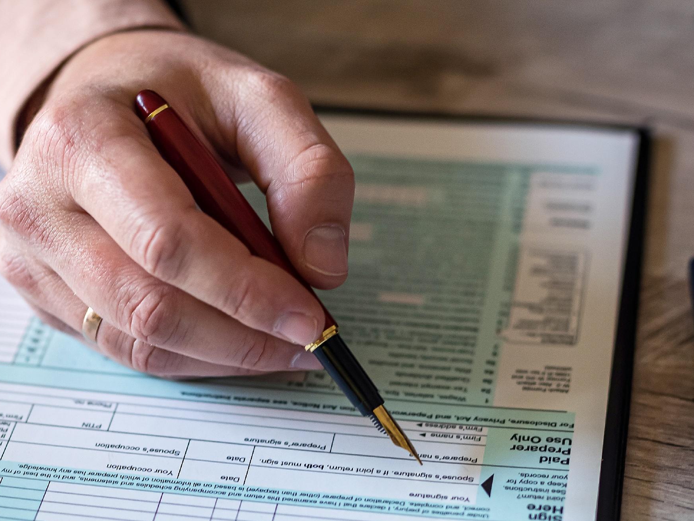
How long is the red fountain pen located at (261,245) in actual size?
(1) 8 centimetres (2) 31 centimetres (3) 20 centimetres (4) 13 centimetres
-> (4)
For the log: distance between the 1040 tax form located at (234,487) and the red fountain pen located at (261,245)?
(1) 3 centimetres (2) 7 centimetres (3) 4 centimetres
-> (2)
